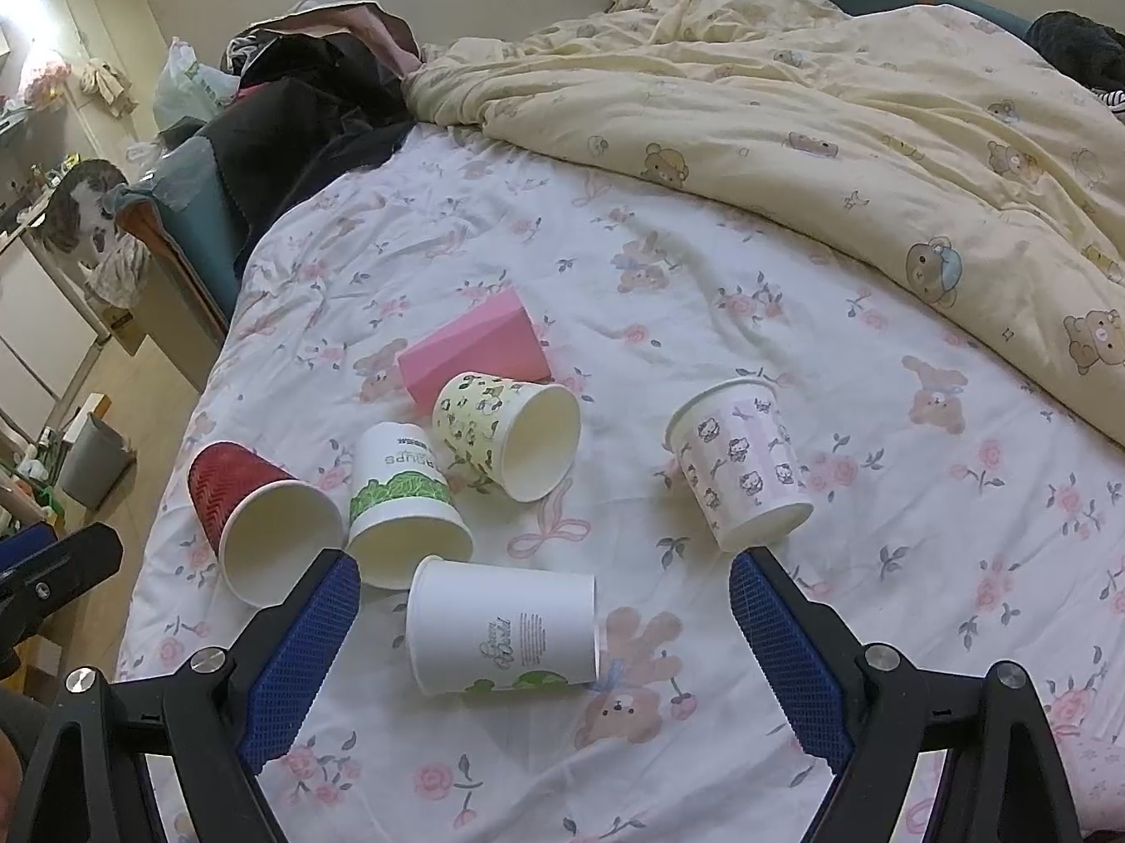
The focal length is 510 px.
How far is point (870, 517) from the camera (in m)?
0.242
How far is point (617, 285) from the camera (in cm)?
42.8
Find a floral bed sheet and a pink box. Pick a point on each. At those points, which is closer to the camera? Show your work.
Floral bed sheet: at (731, 279), depth ≈ 37.8 cm
Pink box: at (478, 349), depth ≈ 33.5 cm
Depths: 33.5 < 37.8
Closer to the camera: pink box
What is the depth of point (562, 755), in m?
0.205
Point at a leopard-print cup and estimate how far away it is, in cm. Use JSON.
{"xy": [507, 432], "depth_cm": 27.0}
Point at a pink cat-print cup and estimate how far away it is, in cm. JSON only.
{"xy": [740, 461], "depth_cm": 23.4}
